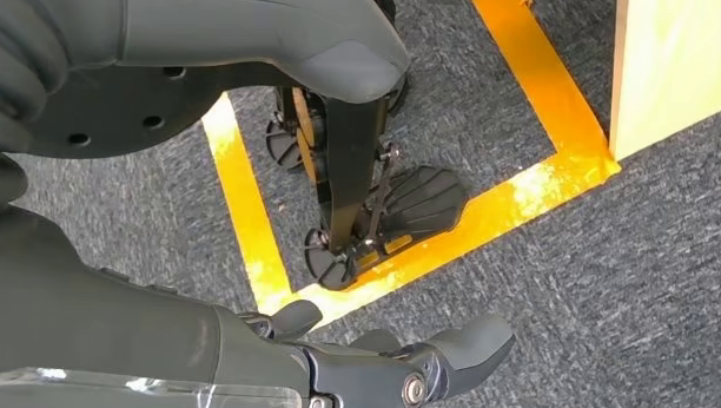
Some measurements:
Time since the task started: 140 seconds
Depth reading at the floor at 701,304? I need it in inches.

roughly 20.1 in

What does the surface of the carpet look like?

It has a mottled pattern of lighter and darker grey flecks.

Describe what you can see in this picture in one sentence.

Grey and black robot parts, including a hand with jointed fingers, are seen above a grey carpet marked with yellow-orange tape, with a pale yellow panel at the upper right.

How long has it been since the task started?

It has been 140 seconds since the task started.

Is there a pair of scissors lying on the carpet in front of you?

No, there are no scissors in view.

